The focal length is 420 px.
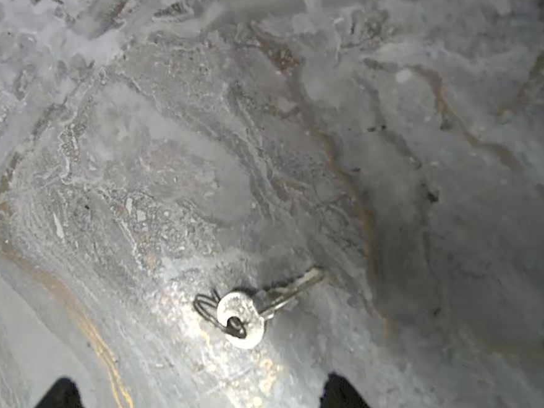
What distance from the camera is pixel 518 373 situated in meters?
0.15

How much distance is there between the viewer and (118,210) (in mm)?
174

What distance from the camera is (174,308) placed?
16.9cm

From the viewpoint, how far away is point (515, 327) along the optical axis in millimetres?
150

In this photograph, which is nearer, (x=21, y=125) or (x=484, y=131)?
(x=484, y=131)

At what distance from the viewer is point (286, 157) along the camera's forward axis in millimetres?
161

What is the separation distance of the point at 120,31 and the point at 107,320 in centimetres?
12.1

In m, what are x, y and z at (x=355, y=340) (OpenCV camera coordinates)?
(0.027, 0.044, 0.157)

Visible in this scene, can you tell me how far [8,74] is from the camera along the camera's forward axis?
18.4cm

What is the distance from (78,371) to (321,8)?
17.5 centimetres

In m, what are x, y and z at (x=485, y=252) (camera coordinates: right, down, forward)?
(0.067, 0.014, 0.151)

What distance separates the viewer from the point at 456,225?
0.15m

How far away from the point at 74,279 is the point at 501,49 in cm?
18.4

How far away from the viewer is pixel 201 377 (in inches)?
6.59

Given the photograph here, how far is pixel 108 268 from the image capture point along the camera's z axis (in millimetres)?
175

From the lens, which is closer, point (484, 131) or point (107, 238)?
point (484, 131)

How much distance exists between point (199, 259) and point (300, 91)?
0.241ft

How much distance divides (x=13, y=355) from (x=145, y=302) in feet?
0.24

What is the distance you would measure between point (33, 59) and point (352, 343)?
0.602 feet

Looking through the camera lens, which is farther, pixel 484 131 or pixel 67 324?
pixel 67 324

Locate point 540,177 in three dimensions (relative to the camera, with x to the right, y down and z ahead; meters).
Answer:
(0.083, -0.009, 0.148)
